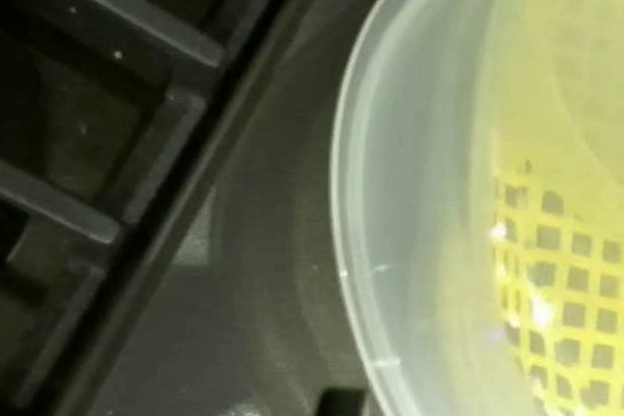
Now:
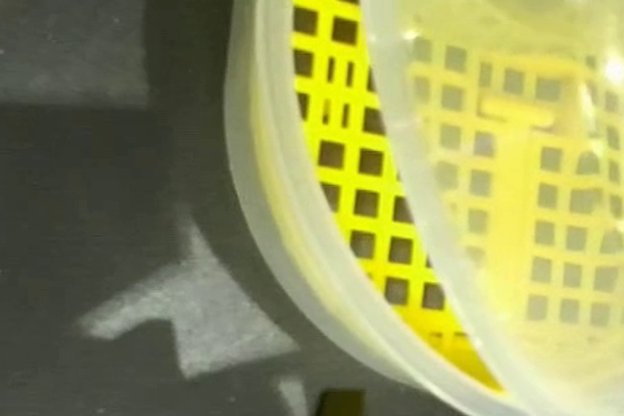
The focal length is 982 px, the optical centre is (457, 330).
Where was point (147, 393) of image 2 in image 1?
hidden
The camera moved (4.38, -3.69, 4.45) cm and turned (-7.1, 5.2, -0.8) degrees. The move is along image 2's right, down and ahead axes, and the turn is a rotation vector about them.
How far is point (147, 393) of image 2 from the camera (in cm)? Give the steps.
In image 1: hidden, so can't triangulate
Estimated depth ≈ 25.1 cm
